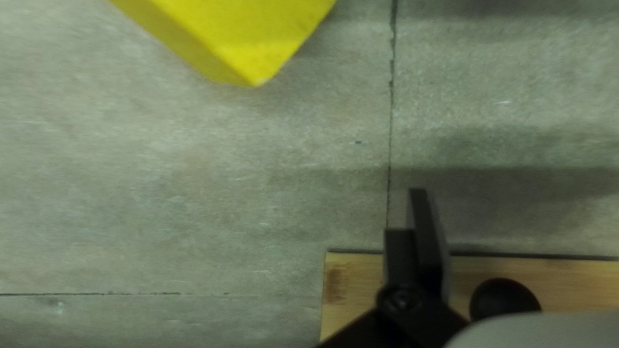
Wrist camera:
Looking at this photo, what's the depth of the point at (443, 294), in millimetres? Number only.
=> 110
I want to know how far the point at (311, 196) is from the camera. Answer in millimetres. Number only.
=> 218
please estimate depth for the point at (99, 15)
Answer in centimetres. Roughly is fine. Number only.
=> 15
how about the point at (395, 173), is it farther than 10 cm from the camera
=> yes
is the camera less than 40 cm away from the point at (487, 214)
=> yes
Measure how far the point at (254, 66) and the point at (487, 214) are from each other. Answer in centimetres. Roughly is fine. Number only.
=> 15
